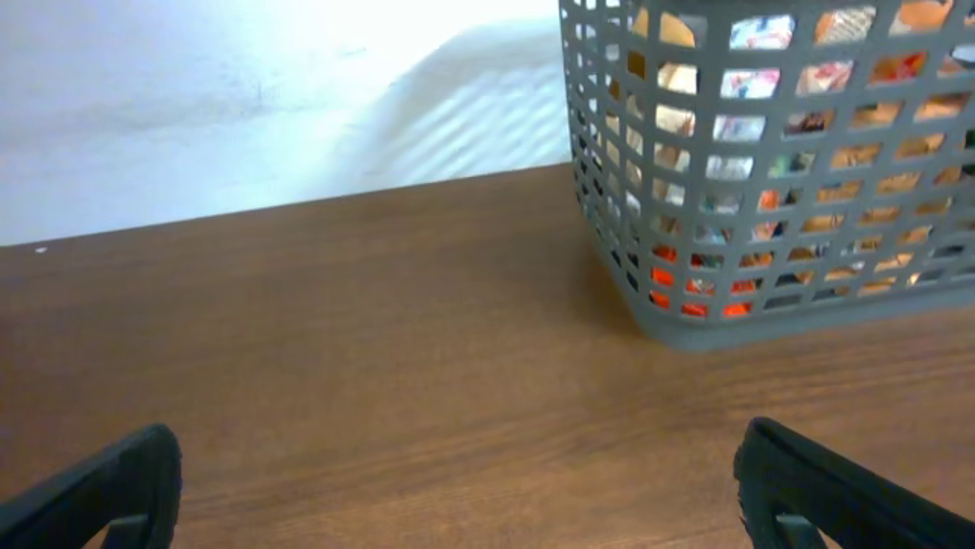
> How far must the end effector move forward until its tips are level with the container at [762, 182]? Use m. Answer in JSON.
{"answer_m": 0.191}
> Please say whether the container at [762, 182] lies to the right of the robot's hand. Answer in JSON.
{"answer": true}
